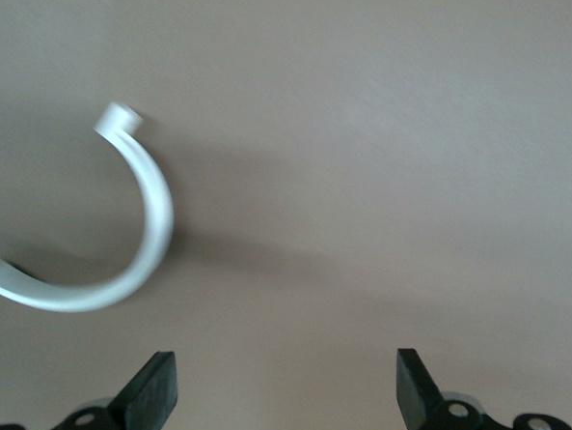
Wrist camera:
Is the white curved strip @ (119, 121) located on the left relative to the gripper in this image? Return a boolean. true
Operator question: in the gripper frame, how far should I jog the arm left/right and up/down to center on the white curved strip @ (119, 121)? Move 0.134 m left and 0.123 m up.
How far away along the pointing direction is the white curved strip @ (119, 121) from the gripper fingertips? About 0.125 m along the axis.
